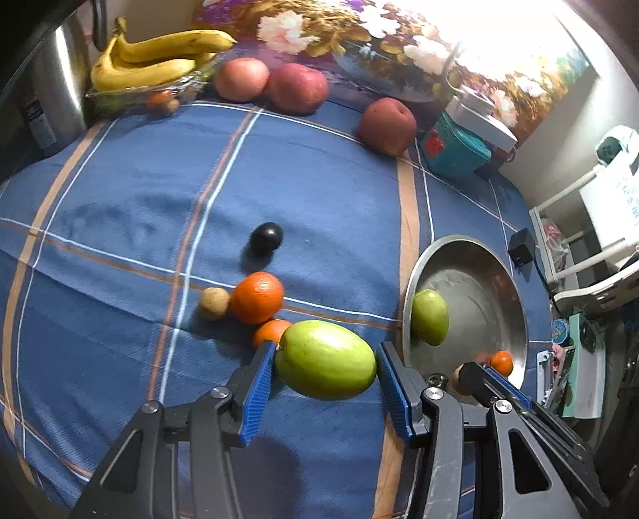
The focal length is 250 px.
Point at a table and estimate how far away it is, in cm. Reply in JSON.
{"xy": [120, 200], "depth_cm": 16.5}
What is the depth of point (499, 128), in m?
0.22
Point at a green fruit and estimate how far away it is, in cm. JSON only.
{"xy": [326, 359], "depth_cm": 9.5}
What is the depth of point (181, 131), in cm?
20.4
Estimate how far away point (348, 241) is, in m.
0.22
